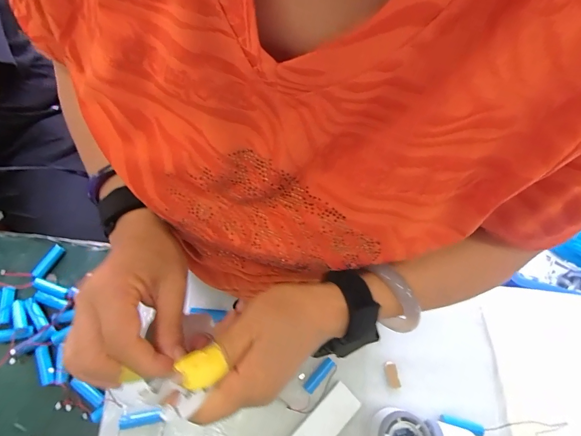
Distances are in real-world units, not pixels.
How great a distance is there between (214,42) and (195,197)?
10.6 cm

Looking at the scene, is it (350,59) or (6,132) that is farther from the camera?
(6,132)

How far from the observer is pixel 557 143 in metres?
0.153

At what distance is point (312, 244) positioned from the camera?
224mm

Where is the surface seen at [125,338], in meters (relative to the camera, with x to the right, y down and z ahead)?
(-0.102, 0.075, 0.200)

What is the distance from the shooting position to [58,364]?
412 millimetres

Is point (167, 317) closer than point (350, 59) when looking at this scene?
No

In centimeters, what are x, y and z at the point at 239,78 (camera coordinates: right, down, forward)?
(-2.7, -7.4, 17.2)

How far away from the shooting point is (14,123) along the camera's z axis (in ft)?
2.188

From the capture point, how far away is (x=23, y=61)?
655mm

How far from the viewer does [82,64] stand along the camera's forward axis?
8.12 inches

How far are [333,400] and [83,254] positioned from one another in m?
0.407

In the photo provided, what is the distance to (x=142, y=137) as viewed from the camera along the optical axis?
0.211 metres

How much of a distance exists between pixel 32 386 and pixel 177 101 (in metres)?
0.442

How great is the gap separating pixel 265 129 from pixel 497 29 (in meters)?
0.116

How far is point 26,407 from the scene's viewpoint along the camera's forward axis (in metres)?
0.406

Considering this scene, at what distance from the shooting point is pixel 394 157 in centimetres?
16.9

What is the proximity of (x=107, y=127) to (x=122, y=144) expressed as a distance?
0.013 meters

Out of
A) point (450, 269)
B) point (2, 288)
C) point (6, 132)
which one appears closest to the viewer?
point (450, 269)

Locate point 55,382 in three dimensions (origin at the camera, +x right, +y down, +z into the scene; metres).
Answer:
(-0.294, 0.206, 0.405)

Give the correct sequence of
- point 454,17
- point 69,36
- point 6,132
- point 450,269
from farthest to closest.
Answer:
point 6,132 → point 450,269 → point 69,36 → point 454,17

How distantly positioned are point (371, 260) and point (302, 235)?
5.1 cm

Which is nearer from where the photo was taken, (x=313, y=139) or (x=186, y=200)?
(x=313, y=139)
